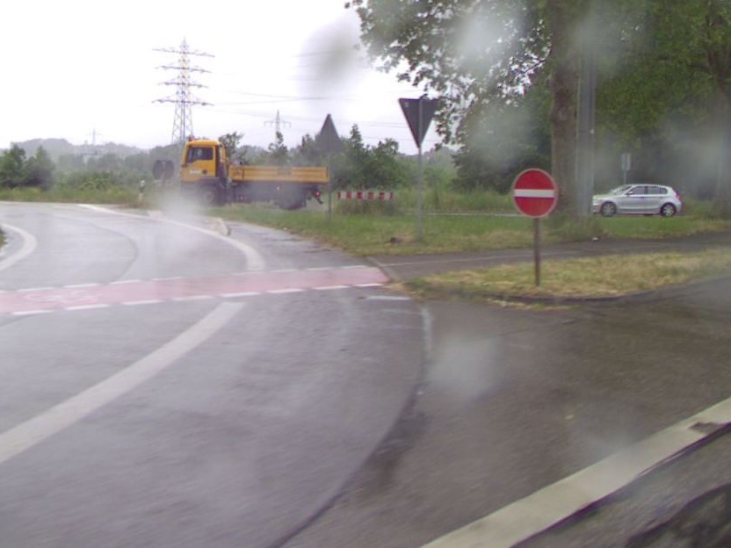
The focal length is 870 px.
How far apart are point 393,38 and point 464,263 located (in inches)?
292

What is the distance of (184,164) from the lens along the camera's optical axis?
38376 millimetres

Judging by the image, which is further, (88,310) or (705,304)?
(705,304)

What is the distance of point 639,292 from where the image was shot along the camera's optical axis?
1160 cm

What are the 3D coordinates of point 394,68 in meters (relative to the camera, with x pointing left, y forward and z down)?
(-0.64, 20.44, -4.58)

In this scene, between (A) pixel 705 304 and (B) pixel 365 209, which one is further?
(B) pixel 365 209

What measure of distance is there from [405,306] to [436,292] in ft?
4.01

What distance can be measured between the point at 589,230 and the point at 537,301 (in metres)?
11.0

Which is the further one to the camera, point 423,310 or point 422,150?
point 422,150

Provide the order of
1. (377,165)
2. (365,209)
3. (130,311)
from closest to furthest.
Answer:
(130,311), (365,209), (377,165)

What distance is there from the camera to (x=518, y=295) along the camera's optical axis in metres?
11.2

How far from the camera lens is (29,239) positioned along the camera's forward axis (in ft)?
64.6

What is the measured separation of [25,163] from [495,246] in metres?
35.7

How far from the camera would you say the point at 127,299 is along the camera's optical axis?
10.6 metres

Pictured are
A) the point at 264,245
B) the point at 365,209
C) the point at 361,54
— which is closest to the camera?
the point at 264,245

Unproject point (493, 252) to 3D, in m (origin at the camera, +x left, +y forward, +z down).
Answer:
(-2.31, 17.31, -0.42)

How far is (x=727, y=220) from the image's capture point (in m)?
29.1

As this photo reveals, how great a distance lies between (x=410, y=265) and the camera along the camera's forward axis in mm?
14927

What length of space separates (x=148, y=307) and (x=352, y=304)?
7.81 feet

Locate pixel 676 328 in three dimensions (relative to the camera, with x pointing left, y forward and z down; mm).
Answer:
(-3006, 9615, 473)

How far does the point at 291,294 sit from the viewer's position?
11.2m

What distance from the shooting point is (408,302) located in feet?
35.1

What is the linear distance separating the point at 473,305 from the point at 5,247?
11.9 metres
